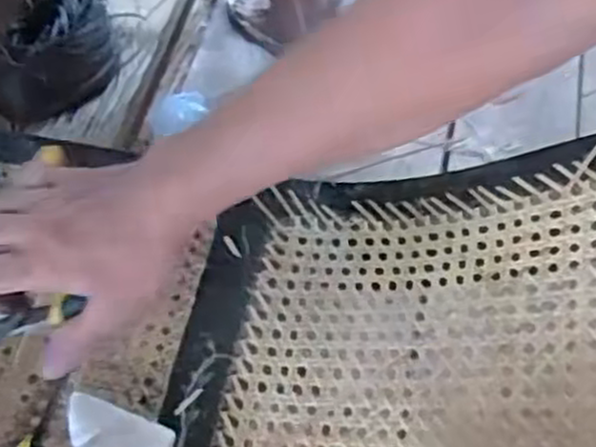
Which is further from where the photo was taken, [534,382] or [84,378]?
[84,378]

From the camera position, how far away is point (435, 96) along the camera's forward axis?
0.358 meters

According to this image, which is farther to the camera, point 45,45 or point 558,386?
point 45,45

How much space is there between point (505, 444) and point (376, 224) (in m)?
0.193

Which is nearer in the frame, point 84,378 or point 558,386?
point 558,386

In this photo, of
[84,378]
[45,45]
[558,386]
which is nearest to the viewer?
[558,386]

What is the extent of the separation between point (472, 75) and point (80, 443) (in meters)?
0.320

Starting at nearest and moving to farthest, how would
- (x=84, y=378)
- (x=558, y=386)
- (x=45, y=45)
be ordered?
(x=558, y=386) → (x=84, y=378) → (x=45, y=45)

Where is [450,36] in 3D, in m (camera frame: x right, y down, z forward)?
(0.069, -0.085, 0.340)

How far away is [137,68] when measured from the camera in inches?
60.92

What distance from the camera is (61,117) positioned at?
1477 millimetres

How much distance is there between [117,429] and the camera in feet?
1.585

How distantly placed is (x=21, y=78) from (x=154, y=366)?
3.450 feet

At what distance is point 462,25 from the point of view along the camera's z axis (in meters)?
0.337

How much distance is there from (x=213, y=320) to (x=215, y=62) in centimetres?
117.8

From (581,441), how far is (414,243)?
178mm

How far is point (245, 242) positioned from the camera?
22.25 inches

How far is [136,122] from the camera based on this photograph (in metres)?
1.552

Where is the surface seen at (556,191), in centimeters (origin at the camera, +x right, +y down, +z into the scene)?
(16.3, -2.1, 48.1)

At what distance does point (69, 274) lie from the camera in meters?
0.446

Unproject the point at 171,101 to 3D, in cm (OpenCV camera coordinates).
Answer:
(-25.5, -24.6, 151.7)

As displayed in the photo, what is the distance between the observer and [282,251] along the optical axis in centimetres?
56.1

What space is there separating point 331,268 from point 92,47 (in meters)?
1.112
